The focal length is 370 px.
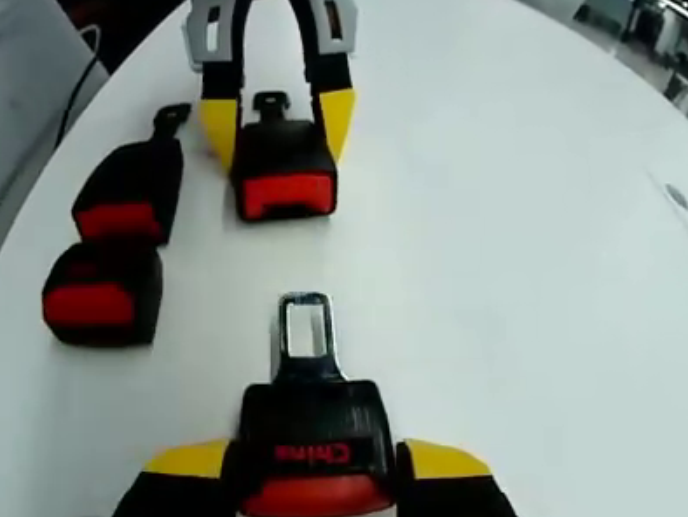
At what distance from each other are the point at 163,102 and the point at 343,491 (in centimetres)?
32.2

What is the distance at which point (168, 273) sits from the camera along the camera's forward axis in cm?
17.1

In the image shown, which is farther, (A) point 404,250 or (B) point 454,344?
(A) point 404,250

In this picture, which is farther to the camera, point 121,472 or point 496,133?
point 496,133

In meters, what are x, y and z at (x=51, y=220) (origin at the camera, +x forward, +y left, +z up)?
(0.184, 0.187, 0.025)

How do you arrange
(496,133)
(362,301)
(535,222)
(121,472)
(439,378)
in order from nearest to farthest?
(121,472) → (439,378) → (362,301) → (535,222) → (496,133)

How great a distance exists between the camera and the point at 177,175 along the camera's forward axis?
0.192 meters

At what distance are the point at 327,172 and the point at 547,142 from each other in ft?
0.802

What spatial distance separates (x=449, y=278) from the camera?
18.7 cm

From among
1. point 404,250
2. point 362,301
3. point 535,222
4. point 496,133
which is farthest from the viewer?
point 496,133

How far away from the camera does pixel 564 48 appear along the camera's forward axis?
63.6 centimetres

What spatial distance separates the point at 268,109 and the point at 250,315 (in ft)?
0.567

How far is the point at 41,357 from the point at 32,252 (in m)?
0.077

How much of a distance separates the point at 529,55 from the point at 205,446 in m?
0.681

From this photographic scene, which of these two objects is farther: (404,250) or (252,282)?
(404,250)

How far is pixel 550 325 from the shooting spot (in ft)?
0.573

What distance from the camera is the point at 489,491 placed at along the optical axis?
0.240ft

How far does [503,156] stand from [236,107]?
0.204 meters

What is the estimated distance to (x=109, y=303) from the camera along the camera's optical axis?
127mm

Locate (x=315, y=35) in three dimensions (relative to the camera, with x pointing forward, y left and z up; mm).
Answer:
(193, 14, 133)

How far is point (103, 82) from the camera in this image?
1.055 ft

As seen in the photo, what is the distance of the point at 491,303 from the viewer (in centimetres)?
18.0

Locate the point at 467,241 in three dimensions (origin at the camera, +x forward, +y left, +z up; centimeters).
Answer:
(20.5, -7.1, 1.0)
